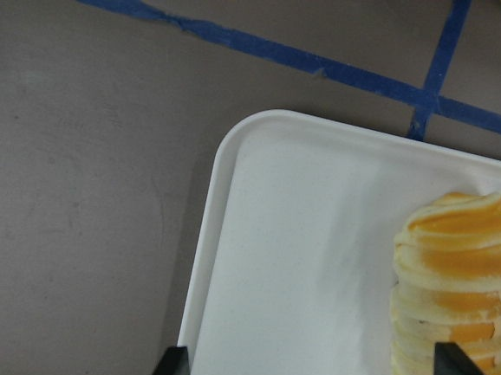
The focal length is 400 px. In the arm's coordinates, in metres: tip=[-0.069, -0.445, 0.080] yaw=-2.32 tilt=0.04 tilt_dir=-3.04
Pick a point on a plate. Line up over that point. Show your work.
Plate: pixel (286, 331)
Going straight down, the gripper lands at: (294, 286)
Error right in the picture ≈ -0.005 m
Error up in the picture ≈ -0.028 m
Picture right, in the arm's axes = (cos(yaw), sin(yaw)) = (cos(-2.32), sin(-2.32)) = (-0.681, -0.732)
Picture up, in the arm's axes = (-sin(yaw), cos(yaw)) = (0.732, -0.681)
Move = error right × picture right + error up × picture up = -0.005 × (-0.681, -0.732) + (-0.028) × (0.732, -0.681) = (-0.017, 0.023) m
New position = tip + move = (-0.069, -0.445) + (-0.017, 0.023) = (-0.086, -0.422) m
Distance to move = √((-0.017)² + 0.023²) = 0.029 m
Lined up to begin with (within 0.02 m)? 0.029 ≥ 0.02, so no
